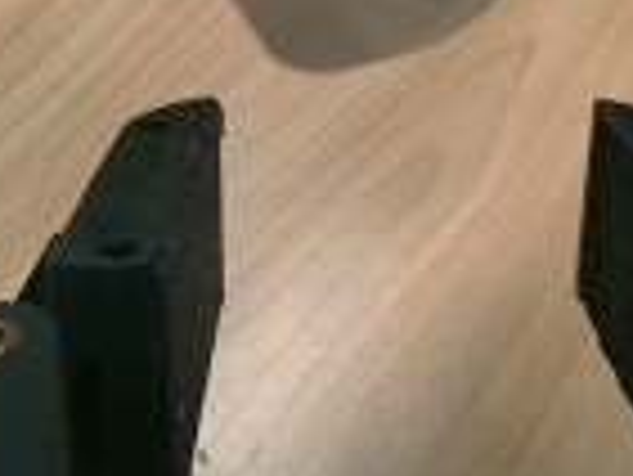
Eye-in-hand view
camera depth of the spot at pixel (6, 29): 22.8 cm
camera depth of the spot at pixel (356, 388): 16.1 cm
camera depth of the spot at pixel (172, 159): 8.8 cm
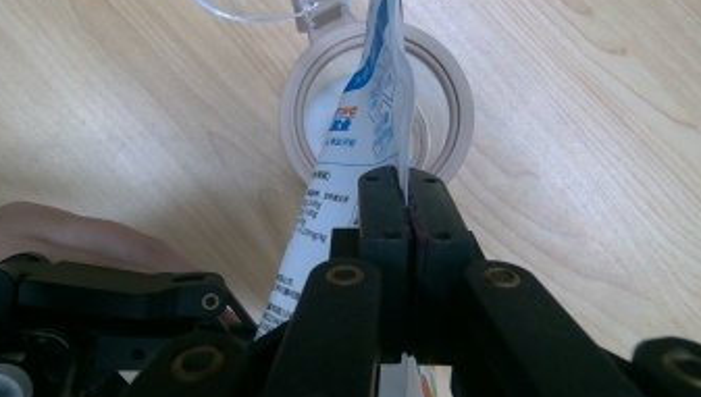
camera depth of the spot at pixel (427, 59): 18.3 cm
camera depth of the spot at pixel (537, 175): 27.7 cm
camera depth of the spot at pixel (645, 308): 28.1 cm
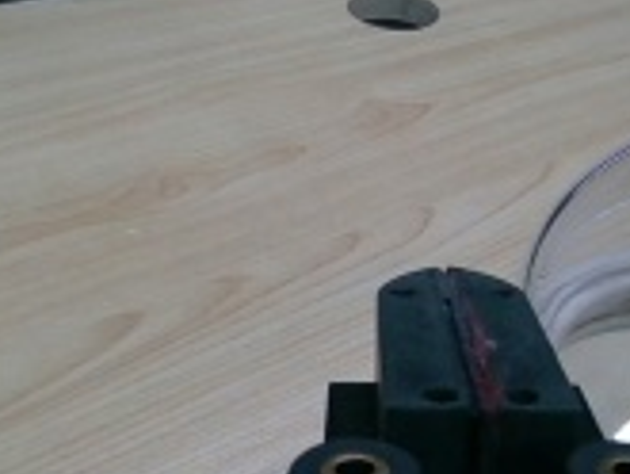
camera depth of the spot at pixel (234, 391): 24.4 cm
camera depth of the spot at pixel (192, 250): 29.2 cm
camera depth of the spot at pixel (433, 162): 34.1 cm
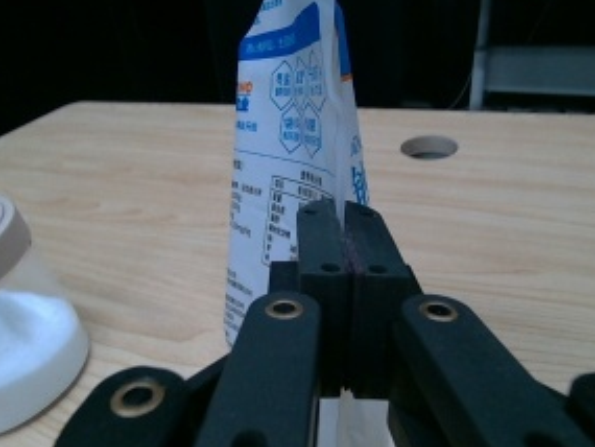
camera depth of the spot at pixel (94, 230): 36.6 cm
camera depth of the spot at pixel (86, 161): 48.6 cm
camera depth of the spot at pixel (188, 86): 156.1 cm
